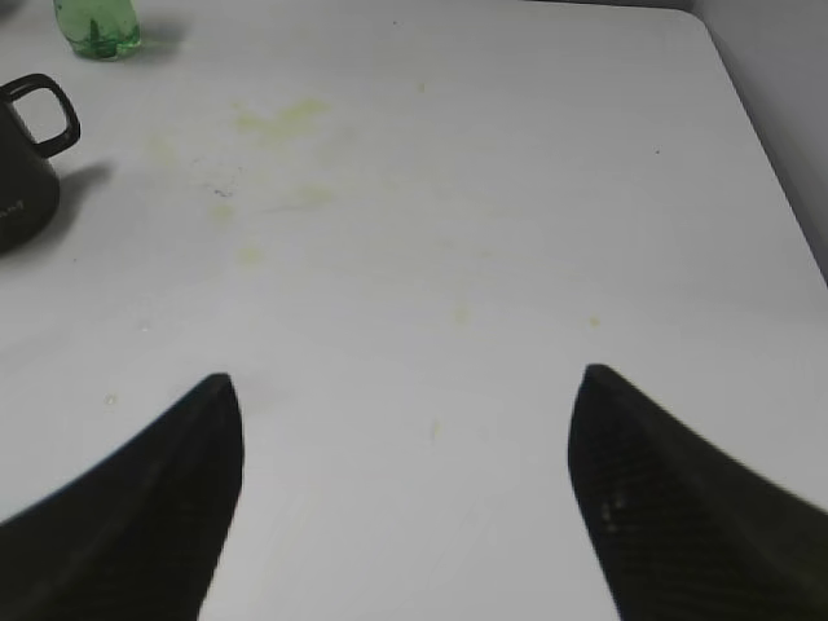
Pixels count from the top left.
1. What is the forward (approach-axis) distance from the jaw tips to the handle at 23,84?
That'd be 12.1 in.
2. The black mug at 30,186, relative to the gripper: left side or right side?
left
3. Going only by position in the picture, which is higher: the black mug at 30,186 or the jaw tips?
In the picture, the black mug at 30,186 appears higher than the jaw tips.
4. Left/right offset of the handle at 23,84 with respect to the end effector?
8.9 in to the left.
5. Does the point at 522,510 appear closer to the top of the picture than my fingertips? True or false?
False.
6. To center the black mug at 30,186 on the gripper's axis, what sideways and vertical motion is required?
Go 8.9 in to the left and 1.3 in down.
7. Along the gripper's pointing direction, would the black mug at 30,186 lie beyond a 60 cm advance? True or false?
false
